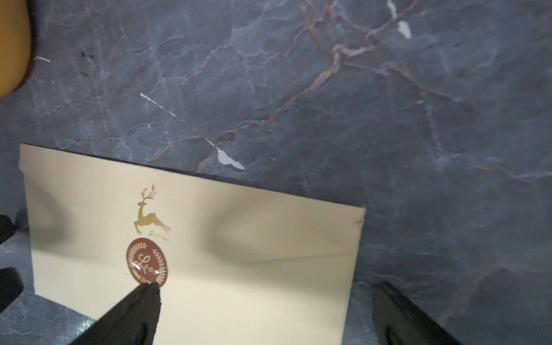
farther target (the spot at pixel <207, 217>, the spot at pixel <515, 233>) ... the spot at pixel <207, 217>
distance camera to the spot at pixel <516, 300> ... 8.8 cm
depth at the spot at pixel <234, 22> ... 9.6 cm
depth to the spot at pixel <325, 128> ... 9.4 cm
